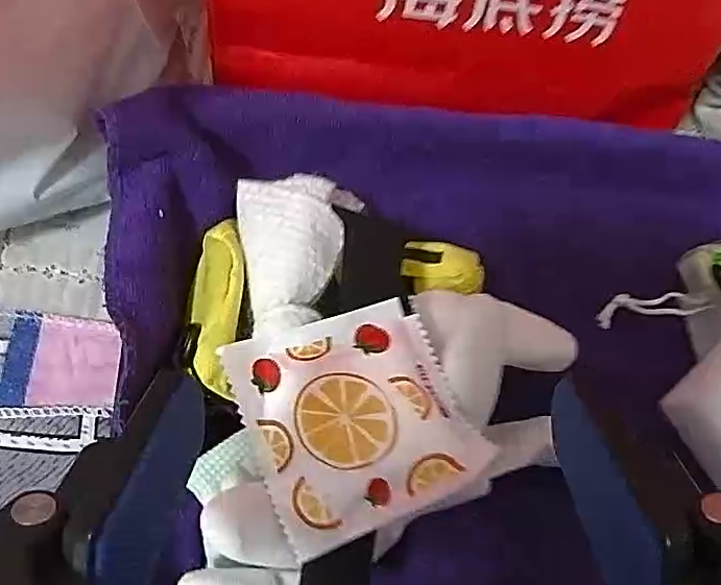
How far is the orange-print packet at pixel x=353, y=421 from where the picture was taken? 17.1 centimetres
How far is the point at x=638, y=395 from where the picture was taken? 24.0 centimetres
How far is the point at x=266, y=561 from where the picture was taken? 15.5 centimetres
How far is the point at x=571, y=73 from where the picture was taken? 24.6 centimetres
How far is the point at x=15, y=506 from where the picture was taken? 7.6 centimetres
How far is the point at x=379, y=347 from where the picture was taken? 18.5 centimetres
